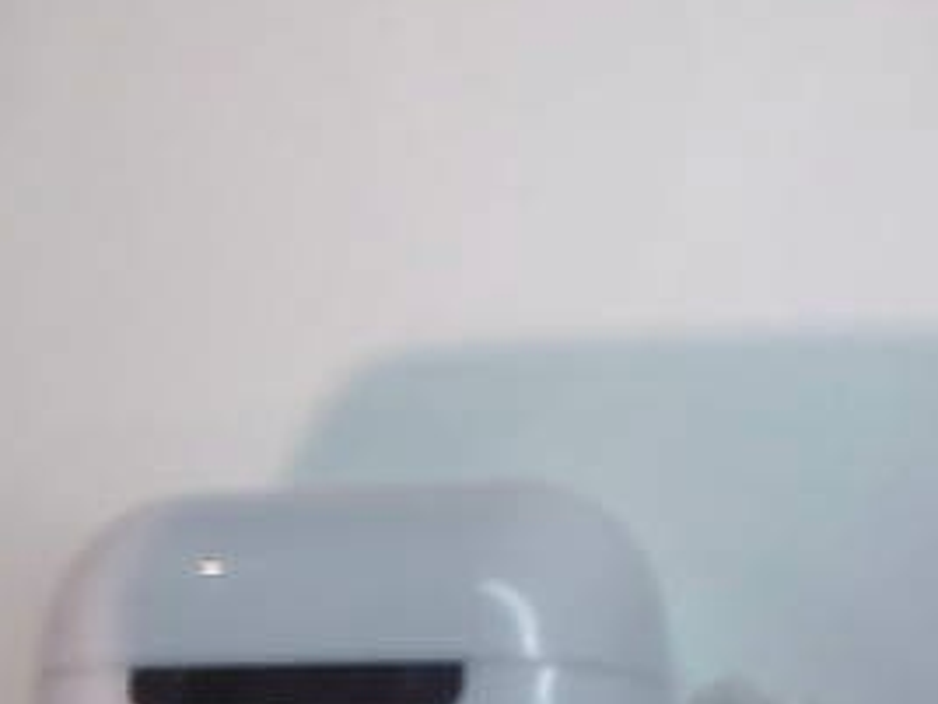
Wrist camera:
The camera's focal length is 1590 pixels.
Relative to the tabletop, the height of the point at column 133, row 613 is 2.3cm.
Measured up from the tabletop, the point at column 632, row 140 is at 0.0cm.
